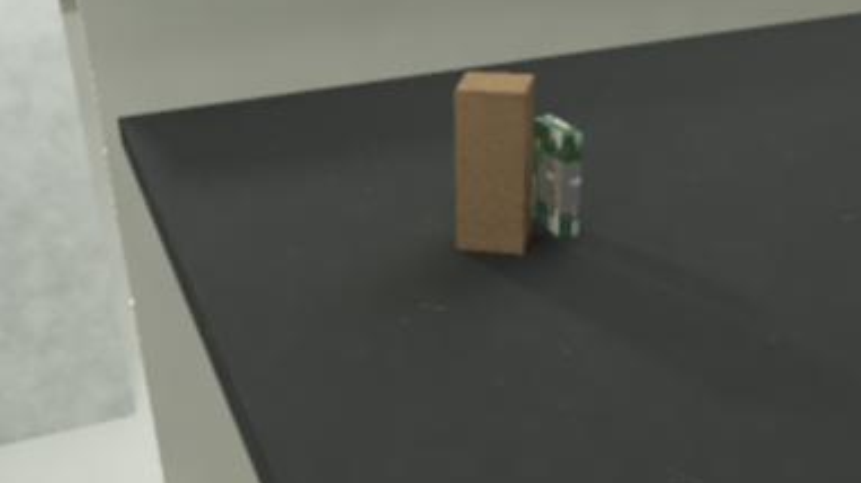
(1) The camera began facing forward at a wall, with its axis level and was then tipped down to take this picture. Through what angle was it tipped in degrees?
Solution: 26°
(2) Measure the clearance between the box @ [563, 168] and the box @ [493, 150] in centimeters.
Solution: 1.2 cm
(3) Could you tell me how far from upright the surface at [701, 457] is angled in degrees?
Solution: 90°
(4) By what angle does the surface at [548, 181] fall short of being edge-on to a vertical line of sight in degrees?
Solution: 0°
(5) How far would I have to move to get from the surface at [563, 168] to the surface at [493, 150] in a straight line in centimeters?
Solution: 5.7 cm
